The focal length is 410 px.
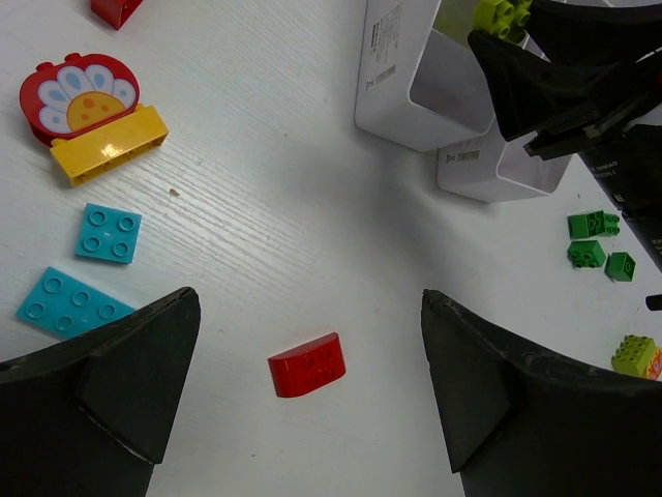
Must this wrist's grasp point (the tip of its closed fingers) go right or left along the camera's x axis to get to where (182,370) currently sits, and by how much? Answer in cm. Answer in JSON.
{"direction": "left", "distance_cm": 4.1}

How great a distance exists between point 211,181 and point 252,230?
1.86 inches

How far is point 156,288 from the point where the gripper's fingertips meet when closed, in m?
0.168

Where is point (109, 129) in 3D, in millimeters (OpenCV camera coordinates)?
(-126, -72, 237)

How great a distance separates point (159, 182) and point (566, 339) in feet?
1.712

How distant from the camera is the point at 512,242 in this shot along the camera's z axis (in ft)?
1.558

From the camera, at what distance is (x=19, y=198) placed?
9.43 inches

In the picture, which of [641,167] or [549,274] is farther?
[549,274]

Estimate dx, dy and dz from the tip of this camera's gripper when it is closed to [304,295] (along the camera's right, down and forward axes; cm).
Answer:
(-1.0, 1.9, 18.5)

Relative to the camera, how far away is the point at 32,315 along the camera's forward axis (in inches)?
9.00

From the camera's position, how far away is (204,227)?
0.968 feet

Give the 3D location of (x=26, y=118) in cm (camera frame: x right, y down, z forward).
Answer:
(-17.9, -8.0, 24.2)

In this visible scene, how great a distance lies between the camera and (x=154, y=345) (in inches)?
4.37

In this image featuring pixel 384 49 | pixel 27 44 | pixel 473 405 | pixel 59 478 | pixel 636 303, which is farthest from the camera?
pixel 636 303

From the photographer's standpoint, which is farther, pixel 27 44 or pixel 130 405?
pixel 27 44

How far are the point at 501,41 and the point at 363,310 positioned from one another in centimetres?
22.9

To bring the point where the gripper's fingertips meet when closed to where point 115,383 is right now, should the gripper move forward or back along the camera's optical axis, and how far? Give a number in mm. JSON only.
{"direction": "back", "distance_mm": 59}

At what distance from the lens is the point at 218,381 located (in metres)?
0.297

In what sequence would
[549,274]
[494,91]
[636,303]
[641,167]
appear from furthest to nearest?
[636,303] > [549,274] > [494,91] > [641,167]

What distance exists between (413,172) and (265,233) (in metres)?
0.169

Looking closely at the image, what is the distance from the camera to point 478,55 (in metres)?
0.283

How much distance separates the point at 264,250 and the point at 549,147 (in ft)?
0.693

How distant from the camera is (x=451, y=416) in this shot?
11.4cm

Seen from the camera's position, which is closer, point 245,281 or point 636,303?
point 245,281

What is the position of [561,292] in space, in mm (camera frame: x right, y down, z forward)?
(309, 52, 524)

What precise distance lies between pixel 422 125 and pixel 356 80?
3.06 inches

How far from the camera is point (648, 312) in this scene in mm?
647
